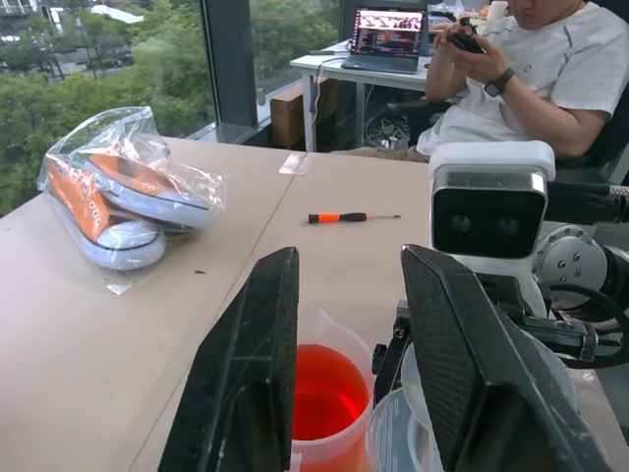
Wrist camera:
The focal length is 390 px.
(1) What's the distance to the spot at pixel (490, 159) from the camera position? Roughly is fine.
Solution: The spot at pixel (490, 159) sits about 15 cm away.
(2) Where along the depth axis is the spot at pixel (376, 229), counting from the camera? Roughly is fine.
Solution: Around 54 cm.
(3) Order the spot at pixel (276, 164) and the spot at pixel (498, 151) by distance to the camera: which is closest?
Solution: The spot at pixel (498, 151) is nearer.
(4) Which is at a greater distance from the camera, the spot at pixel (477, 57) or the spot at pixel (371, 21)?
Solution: That would be the spot at pixel (371, 21).
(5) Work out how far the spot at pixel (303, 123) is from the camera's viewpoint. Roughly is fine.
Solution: Its depth is about 134 cm.
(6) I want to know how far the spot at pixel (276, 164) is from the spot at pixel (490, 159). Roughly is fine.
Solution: The distance is about 58 cm.
